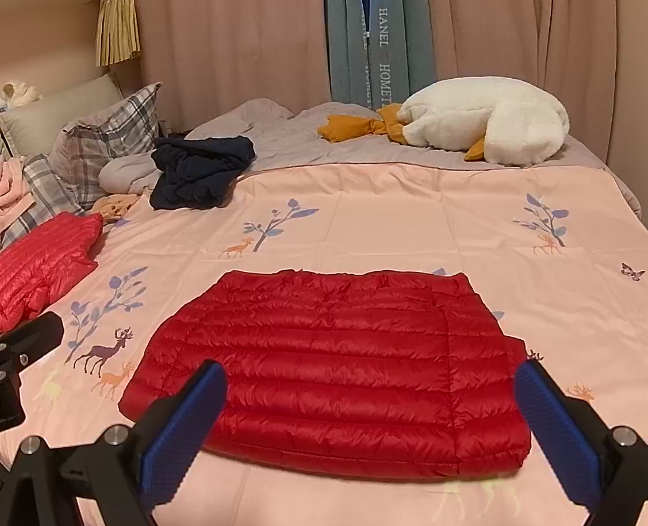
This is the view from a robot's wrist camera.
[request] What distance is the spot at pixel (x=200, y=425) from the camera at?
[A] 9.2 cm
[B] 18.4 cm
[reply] [A]
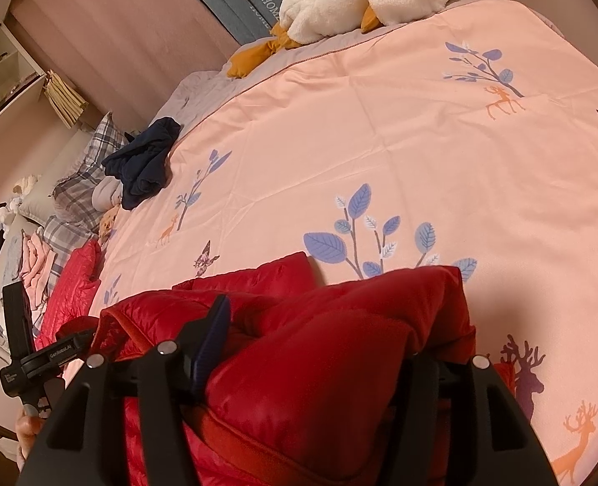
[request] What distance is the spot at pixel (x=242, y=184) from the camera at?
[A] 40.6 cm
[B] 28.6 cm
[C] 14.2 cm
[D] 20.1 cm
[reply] [A]
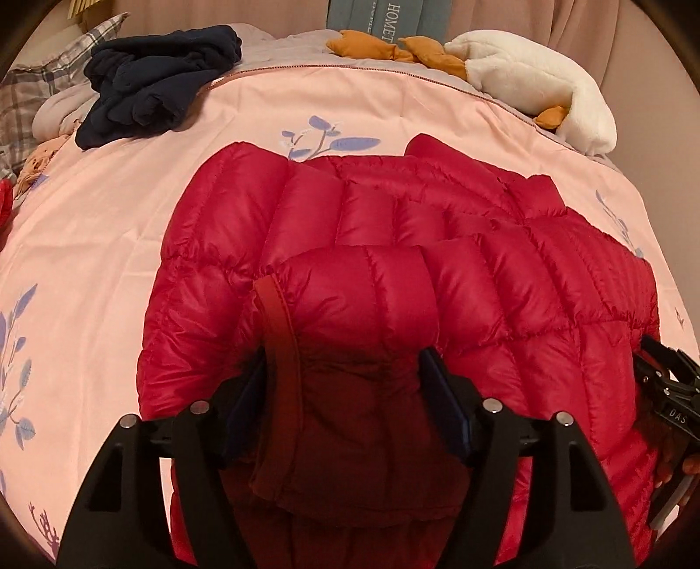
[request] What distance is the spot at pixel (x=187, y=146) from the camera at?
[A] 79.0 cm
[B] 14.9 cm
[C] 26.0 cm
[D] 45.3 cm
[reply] [C]
